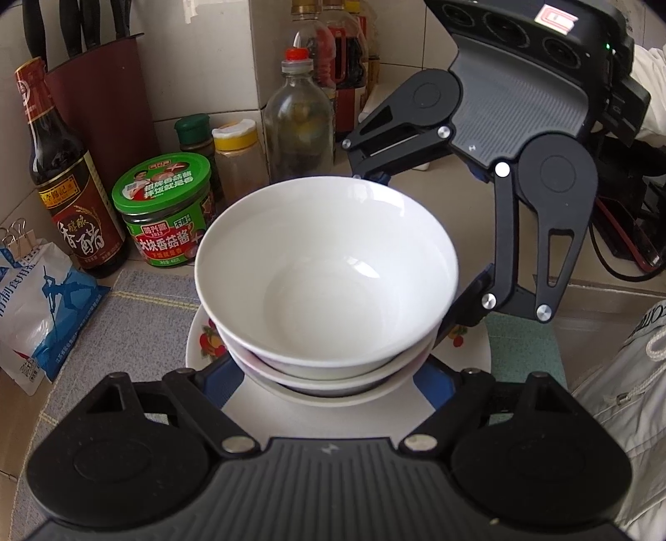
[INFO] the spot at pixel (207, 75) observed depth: 27.4 cm.
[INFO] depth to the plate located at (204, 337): 17.9 cm.
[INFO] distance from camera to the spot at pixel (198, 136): 29.2 cm.
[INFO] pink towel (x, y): Can't see any pink towel.
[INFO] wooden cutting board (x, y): No wooden cutting board visible.
